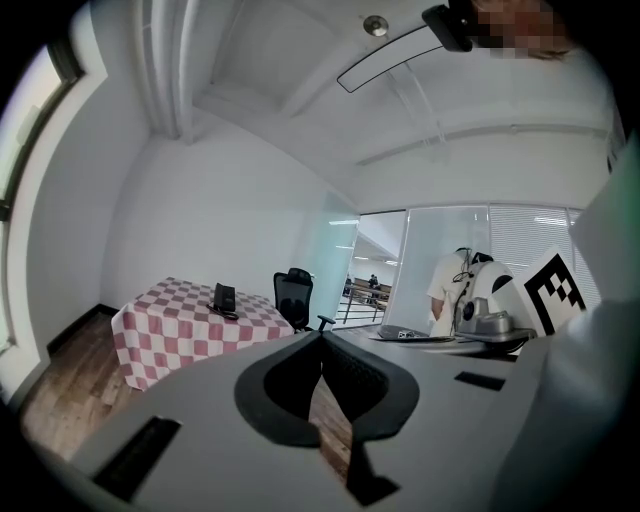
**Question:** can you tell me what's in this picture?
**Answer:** it's a fisheye view of a white-walled room with a table under a checkered cloth, a mesh office chair, and someone in a white top near some robot equipment by the glass partition.

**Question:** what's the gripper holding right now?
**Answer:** nothing, it's empty

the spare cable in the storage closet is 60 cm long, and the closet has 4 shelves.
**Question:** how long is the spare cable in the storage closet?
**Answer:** 60 cm

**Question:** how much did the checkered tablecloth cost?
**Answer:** i can't tell its price from a photo.

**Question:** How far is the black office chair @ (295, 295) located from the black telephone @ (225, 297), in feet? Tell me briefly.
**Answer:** Somewhere around 3.2 feet.

